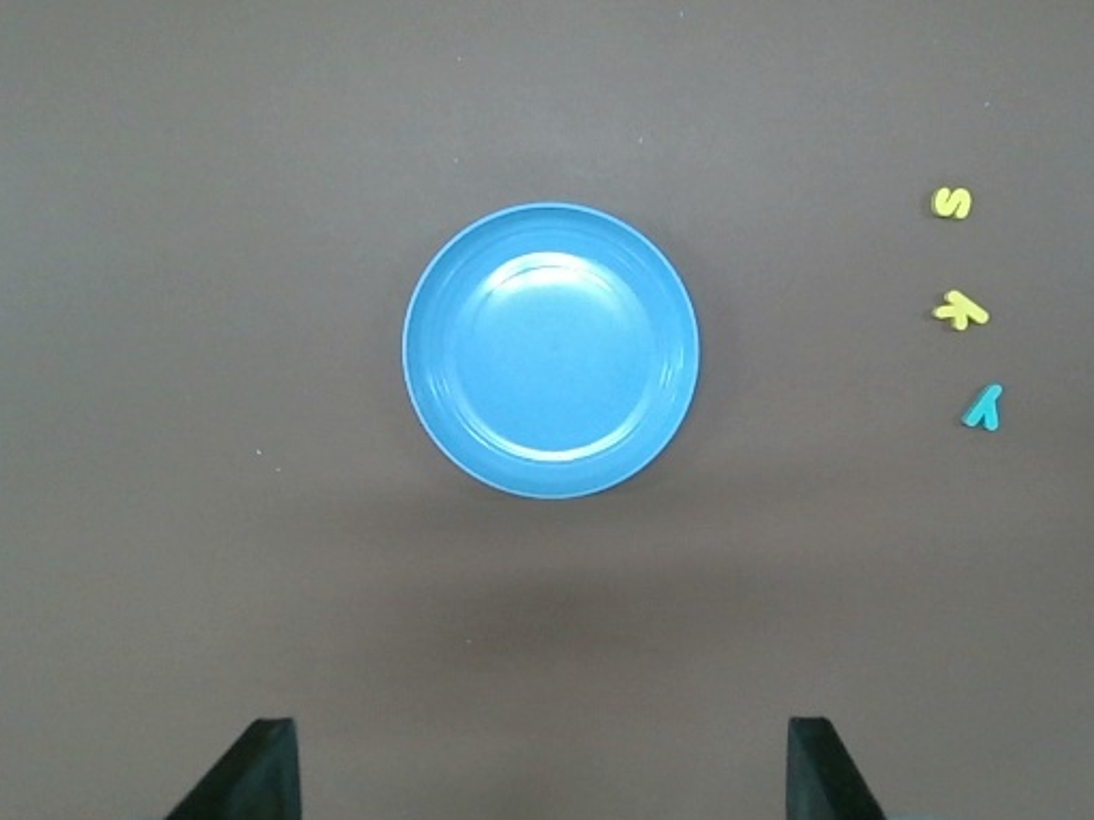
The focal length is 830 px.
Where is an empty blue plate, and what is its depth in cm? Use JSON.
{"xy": [551, 350], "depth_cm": 57.1}
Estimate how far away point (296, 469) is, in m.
0.588
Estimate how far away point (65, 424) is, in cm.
58.0
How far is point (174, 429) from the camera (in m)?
0.582
